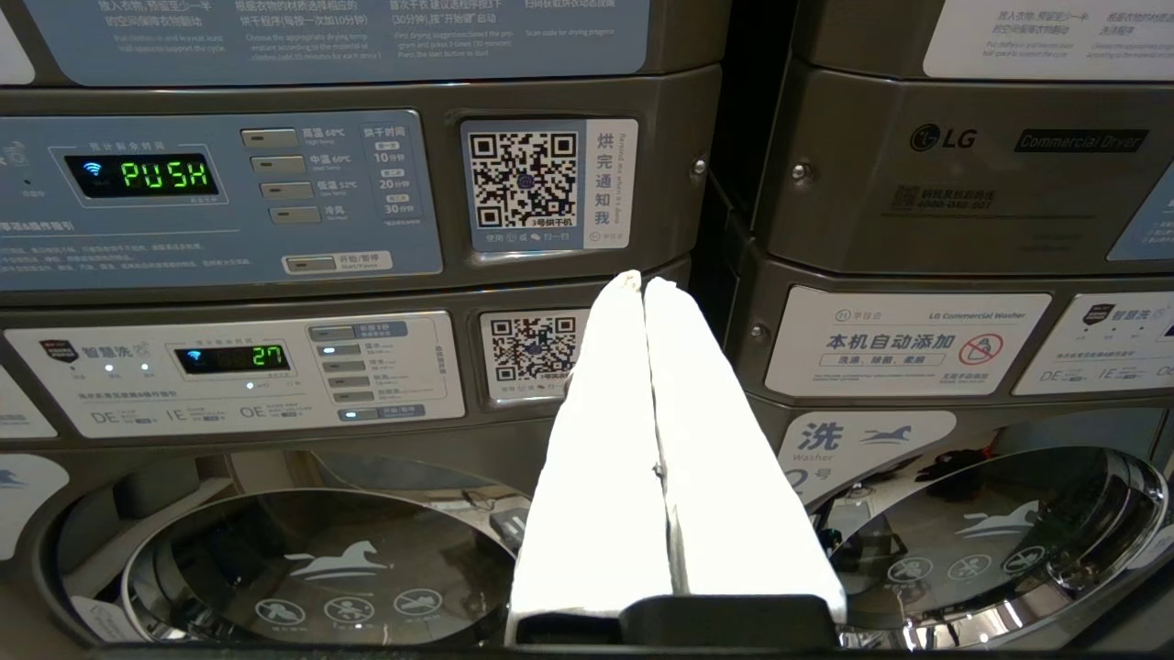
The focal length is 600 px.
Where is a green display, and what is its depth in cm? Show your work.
Pixel: (166, 174)
Edges: (74, 177), (212, 174)
Size in pixels = sqrt((212 - 74)^2 + (177 - 174)^2) = 138 px
Real size: about 7.4 cm
Distance from the camera = focal length * real size / size in pixels = 600 * 7.4 / 138 = 32.2 cm
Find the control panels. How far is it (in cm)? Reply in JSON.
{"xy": [221, 196], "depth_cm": 33.4}
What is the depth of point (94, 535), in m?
0.57
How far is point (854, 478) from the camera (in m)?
0.57
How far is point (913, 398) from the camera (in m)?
0.50
